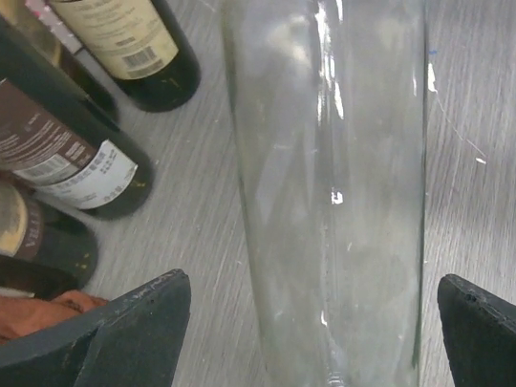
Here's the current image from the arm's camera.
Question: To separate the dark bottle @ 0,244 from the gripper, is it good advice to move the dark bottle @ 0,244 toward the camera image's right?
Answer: No

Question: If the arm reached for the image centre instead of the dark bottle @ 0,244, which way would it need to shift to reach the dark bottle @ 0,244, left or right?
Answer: Left

